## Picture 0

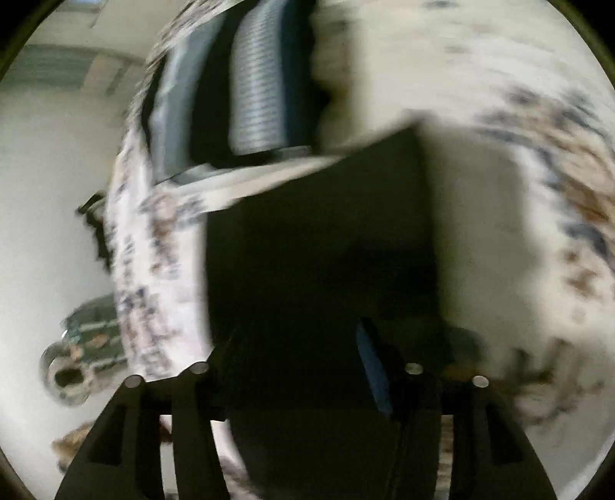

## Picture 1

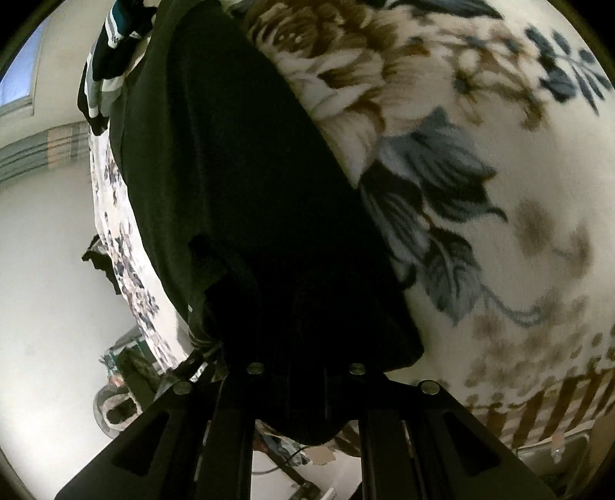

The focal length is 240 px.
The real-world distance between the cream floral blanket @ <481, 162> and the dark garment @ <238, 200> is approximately 5.6 inches.
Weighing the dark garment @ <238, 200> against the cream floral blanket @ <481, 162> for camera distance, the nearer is the cream floral blanket.
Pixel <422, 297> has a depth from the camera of 4.5 inches.
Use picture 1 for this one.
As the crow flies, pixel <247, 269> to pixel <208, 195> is 2.5 inches.
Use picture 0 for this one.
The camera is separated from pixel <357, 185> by 6.8 inches.
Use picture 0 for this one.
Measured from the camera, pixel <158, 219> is 14.0 inches away.
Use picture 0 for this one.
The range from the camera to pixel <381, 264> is 6.5 inches.
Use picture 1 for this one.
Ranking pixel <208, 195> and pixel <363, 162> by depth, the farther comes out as pixel <208, 195>.
